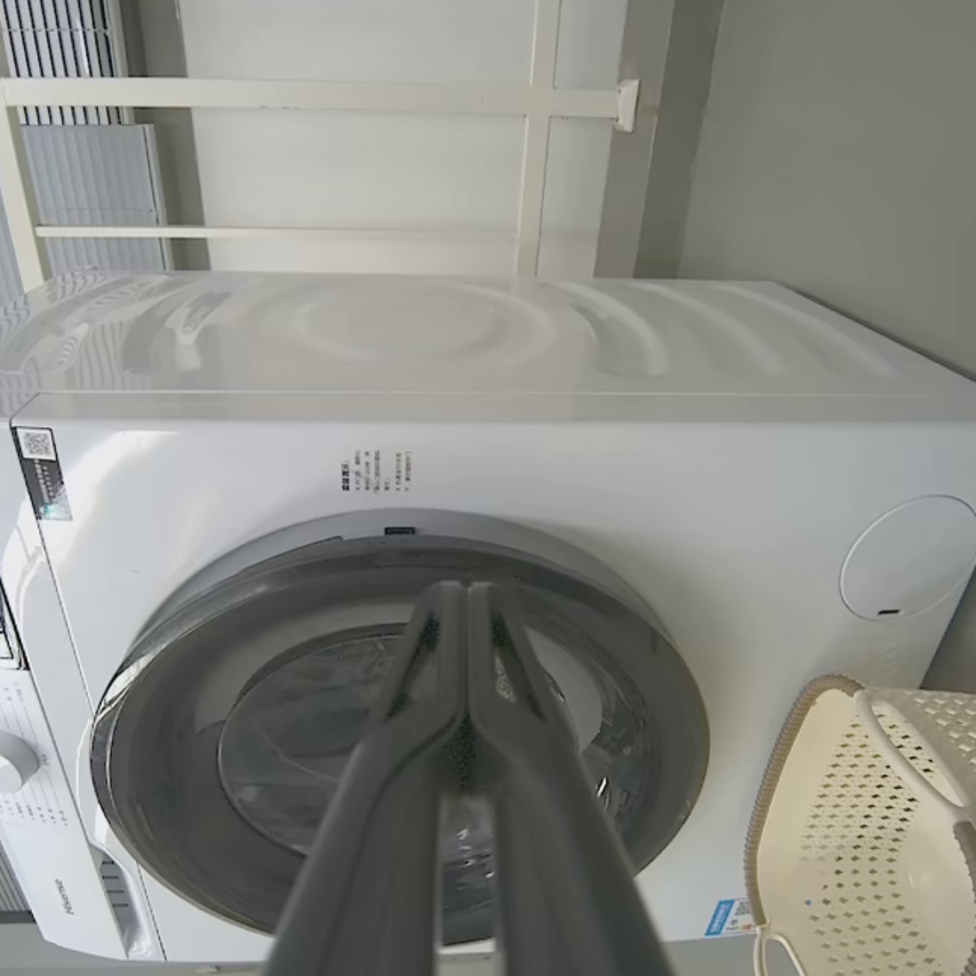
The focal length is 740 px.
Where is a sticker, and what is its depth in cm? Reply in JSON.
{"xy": [373, 472], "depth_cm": 46.7}
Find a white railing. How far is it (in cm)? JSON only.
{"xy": [535, 101], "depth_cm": 106.7}
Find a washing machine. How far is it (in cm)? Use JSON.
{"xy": [192, 460], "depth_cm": 45.7}
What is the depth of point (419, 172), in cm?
114.6
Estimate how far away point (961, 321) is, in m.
0.569
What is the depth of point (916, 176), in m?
0.624
